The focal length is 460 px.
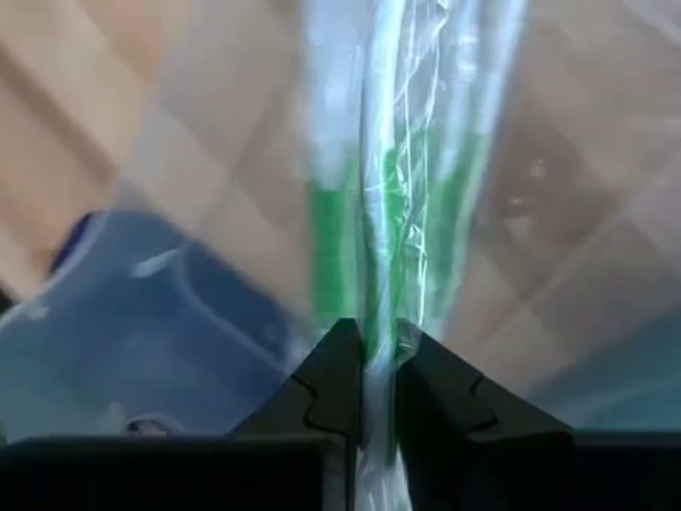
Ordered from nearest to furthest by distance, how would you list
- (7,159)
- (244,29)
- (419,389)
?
(419,389) < (244,29) < (7,159)

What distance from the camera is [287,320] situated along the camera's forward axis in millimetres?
197

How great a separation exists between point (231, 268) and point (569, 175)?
0.442 ft

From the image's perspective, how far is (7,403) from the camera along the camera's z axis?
0.755ft

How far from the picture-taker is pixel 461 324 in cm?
17.8

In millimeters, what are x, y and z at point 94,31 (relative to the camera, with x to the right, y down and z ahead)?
(-96, -87, 176)

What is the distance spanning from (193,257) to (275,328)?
0.157 feet

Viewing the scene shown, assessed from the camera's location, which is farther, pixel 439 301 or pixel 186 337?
pixel 186 337

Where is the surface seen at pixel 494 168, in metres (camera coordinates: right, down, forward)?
(0.053, -0.030, 0.159)

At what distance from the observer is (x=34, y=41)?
183mm

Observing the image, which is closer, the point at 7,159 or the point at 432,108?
the point at 432,108

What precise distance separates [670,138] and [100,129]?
0.685ft

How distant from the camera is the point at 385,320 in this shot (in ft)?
0.322

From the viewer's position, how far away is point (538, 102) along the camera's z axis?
0.149 metres

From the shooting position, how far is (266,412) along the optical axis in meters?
0.063

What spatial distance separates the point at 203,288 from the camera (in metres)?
0.206

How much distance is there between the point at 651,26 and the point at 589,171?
0.044 metres

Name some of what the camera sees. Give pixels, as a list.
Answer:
- green-handled toothbrush (359,242)
